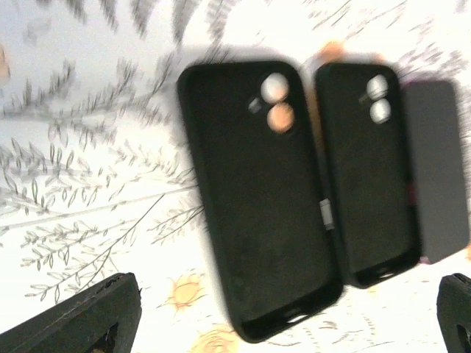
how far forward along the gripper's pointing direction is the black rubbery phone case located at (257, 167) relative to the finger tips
9.3 cm.
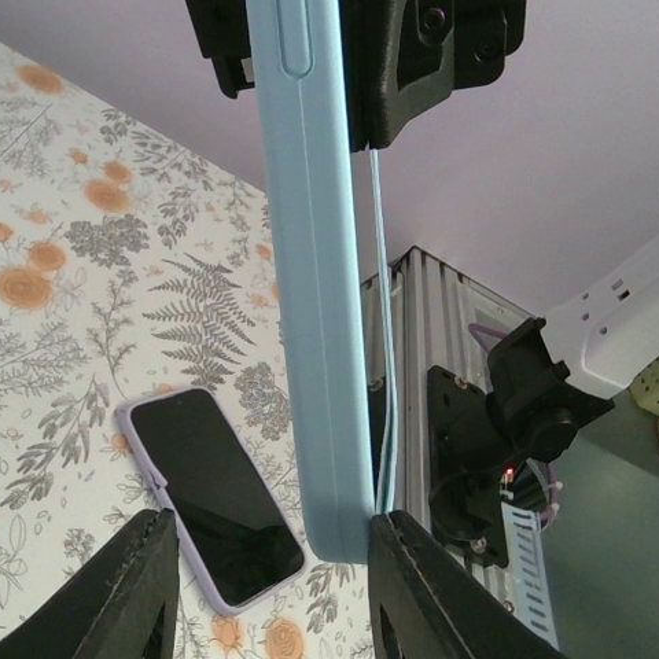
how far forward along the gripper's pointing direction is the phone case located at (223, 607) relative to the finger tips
17.7 cm.
